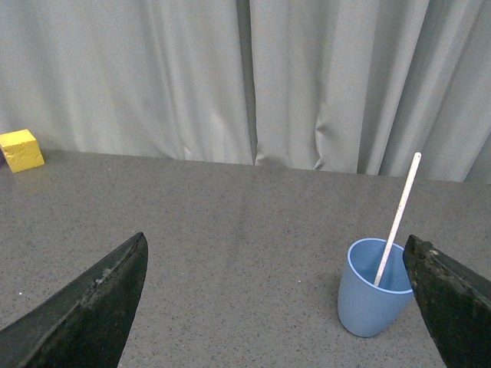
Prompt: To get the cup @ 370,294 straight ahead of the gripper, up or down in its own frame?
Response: For pointing at the cup @ 370,294, the required vertical shift in the gripper's own frame is down.

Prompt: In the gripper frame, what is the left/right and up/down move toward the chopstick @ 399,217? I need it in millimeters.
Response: To line the gripper up with the chopstick @ 399,217 in its own frame, it should move 149 millimeters to the right and 112 millimeters down.

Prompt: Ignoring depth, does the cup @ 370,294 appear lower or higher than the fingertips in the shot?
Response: The cup @ 370,294 is lower in the shot.

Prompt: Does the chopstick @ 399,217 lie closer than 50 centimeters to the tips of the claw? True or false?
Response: True.

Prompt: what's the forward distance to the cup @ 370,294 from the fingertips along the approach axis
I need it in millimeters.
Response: Depth-wise, along the approach, the cup @ 370,294 lies in front of the fingers by 137 millimeters.

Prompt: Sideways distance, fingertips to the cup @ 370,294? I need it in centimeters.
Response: Centering the tool tip on the cup @ 370,294 calls for a sideways translation of 11.9 centimeters to the right.

